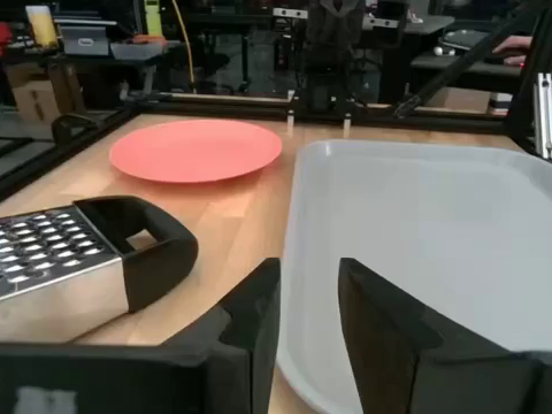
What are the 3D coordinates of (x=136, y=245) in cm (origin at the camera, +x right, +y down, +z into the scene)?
(-14.0, 3.9, 37.0)

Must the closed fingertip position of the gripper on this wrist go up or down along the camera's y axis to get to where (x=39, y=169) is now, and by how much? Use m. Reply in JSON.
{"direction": "up", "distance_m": 0.073}

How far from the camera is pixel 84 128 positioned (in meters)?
0.638

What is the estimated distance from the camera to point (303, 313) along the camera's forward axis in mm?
292

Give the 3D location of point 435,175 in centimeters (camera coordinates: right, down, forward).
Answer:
(23.2, -4.6, 54.3)

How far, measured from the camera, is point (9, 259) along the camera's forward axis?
26.1 cm

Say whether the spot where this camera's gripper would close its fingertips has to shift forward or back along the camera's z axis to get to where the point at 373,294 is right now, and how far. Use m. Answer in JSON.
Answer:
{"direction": "back", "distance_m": 0.031}

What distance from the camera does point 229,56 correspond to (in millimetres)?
3336

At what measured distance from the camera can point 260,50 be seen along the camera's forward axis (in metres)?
3.341

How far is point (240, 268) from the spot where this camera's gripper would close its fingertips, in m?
0.242

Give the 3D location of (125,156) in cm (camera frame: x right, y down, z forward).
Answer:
(-22.5, -7.5, 55.5)

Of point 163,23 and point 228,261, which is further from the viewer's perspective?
point 163,23

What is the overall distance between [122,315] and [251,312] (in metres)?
0.257

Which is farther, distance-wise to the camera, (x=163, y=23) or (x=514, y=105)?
(x=163, y=23)

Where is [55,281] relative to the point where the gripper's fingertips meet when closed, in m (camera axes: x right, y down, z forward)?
(-0.157, 0.029, 0.136)

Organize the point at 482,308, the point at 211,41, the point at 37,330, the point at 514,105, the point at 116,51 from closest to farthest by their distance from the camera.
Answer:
the point at 37,330, the point at 482,308, the point at 514,105, the point at 116,51, the point at 211,41

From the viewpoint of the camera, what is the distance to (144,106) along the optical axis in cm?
78.0

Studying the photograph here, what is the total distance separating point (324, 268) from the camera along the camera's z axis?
13.64 inches

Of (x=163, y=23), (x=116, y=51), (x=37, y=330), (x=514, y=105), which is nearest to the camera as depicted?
(x=37, y=330)

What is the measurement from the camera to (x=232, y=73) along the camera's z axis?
3.397m

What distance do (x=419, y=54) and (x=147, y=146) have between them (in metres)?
0.847

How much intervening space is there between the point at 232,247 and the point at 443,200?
279mm

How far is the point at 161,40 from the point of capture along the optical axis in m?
2.177

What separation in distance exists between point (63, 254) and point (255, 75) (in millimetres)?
3388

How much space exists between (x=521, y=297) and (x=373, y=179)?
24.8 centimetres

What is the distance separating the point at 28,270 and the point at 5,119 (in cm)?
385.1

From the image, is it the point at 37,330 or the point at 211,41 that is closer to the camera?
the point at 37,330
